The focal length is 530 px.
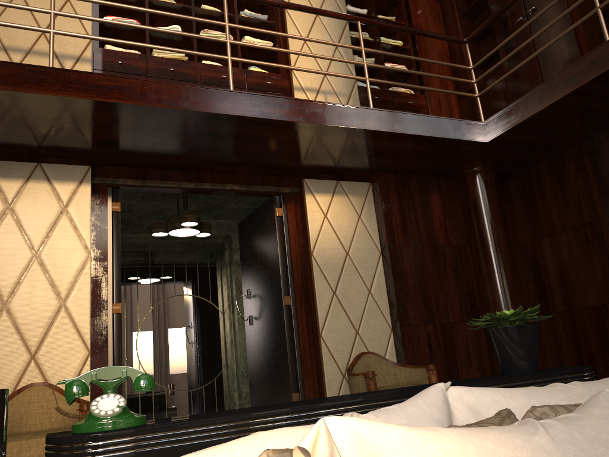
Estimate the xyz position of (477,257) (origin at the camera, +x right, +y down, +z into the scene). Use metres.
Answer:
(1.33, 0.23, 4.06)

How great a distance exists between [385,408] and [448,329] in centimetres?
313

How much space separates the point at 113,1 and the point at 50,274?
7.26ft

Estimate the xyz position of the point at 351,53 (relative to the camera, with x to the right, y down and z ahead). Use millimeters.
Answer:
(408, -1511, 4550)

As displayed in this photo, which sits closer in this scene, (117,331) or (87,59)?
(117,331)

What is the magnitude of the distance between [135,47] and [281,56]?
45.7 inches

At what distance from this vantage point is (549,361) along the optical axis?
4.27 meters

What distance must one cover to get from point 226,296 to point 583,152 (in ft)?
11.3

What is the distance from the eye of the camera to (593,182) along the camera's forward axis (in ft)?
12.9

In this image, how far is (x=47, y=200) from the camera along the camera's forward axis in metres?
3.22

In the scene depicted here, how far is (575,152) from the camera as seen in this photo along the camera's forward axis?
4079mm

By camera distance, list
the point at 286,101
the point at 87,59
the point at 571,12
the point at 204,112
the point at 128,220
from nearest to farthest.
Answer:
the point at 204,112 → the point at 286,101 → the point at 87,59 → the point at 571,12 → the point at 128,220

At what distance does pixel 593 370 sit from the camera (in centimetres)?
161

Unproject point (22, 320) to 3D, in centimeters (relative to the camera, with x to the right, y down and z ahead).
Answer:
(-160, 52, 298)

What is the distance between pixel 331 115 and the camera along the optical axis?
3.34m

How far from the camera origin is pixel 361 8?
5197mm

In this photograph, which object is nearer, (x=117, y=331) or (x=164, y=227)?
(x=117, y=331)

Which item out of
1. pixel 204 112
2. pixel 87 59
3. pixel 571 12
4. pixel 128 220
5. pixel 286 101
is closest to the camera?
pixel 204 112

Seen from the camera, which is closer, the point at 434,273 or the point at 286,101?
the point at 286,101

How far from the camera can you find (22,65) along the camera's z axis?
2649 millimetres

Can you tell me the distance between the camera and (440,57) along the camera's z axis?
5.06 m

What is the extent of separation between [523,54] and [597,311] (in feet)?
6.95

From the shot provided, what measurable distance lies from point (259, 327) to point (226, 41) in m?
2.17
